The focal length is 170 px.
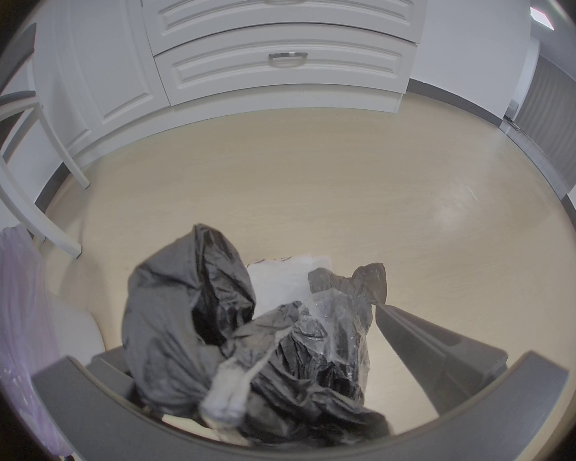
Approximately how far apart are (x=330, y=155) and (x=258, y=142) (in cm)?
16.8

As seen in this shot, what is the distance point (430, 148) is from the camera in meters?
0.34

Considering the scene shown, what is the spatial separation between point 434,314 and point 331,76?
0.61 meters

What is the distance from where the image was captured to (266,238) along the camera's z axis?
0.23 meters

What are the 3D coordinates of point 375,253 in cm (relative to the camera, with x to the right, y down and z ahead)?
(11.3, 3.0, 20.2)

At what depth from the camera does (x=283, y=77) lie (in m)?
0.38

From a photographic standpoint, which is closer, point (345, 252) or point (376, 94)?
point (345, 252)

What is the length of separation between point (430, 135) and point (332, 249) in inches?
21.81

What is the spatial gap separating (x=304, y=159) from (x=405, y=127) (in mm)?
398

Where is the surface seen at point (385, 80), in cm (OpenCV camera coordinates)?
(30.3, -47.2, 36.5)

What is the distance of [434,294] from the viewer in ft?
0.54

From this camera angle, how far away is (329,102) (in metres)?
0.46

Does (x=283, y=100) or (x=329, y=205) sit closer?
(x=329, y=205)

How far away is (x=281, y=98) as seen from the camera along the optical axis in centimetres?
44.9

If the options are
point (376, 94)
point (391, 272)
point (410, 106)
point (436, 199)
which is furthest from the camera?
point (410, 106)

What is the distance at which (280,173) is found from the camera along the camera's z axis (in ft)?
0.97

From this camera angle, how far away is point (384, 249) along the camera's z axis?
0.670 ft

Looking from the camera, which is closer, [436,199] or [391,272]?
[391,272]

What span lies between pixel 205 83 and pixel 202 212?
0.45 metres

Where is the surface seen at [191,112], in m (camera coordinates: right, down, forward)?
(-0.340, -0.402, 0.457)

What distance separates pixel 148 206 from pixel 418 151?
0.63m

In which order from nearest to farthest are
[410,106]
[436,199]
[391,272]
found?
[391,272] < [436,199] < [410,106]

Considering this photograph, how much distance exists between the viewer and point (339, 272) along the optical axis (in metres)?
0.19
